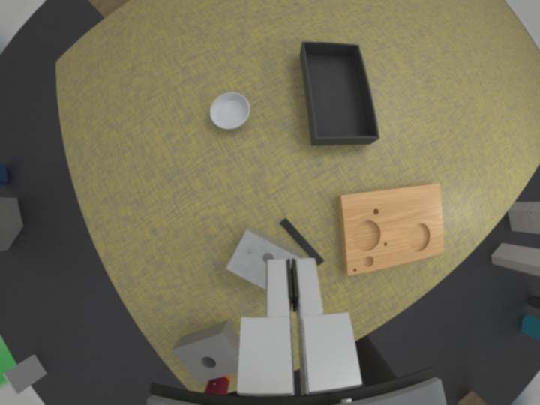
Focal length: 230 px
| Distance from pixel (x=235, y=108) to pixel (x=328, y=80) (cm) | 18.7 cm |
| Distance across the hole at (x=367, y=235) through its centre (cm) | 5.4 cm |
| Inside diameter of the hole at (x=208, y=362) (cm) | 2.9 cm |
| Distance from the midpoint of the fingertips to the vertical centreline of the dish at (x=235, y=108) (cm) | 22.0 cm |
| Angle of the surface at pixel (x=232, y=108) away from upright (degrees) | 90° |
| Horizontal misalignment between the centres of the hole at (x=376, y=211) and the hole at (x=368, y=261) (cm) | 8.8 cm |
